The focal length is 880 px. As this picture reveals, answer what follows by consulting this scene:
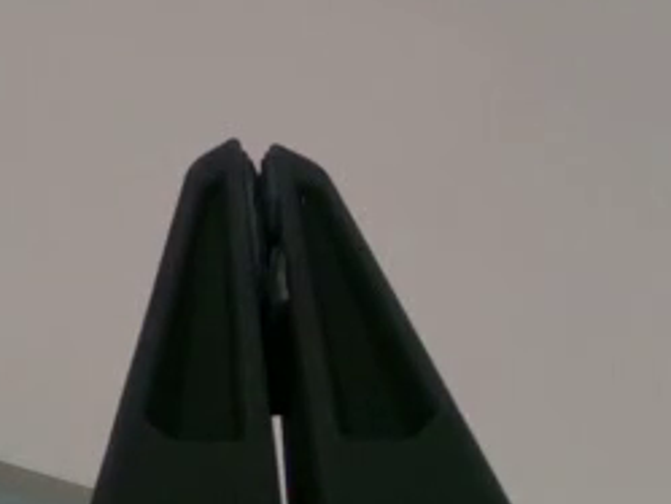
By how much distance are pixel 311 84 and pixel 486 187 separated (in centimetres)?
11.8

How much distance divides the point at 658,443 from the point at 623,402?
19mm

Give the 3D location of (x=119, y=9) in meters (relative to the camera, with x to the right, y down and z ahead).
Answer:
(-0.135, -0.152, 0.527)

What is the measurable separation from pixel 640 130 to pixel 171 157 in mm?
270

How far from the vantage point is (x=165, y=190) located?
410 millimetres

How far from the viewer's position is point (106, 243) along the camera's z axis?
376mm

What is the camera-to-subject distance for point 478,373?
371 mm

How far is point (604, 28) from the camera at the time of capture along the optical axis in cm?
62.1

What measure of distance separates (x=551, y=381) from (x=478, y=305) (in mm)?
42

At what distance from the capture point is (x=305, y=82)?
50.0cm

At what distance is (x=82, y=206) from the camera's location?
1.274 feet

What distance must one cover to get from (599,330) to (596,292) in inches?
0.84

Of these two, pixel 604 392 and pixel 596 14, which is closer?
pixel 604 392

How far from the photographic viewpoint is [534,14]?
0.621 meters

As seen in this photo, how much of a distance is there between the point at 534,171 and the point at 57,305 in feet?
0.842

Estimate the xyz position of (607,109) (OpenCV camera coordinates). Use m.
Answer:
(0.155, -0.084, 0.537)

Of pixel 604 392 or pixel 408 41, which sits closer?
pixel 604 392

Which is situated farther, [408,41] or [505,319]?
[408,41]

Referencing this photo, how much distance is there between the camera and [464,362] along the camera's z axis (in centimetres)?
37.4

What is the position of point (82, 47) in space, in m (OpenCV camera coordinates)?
(-0.148, -0.119, 0.488)

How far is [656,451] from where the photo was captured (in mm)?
366
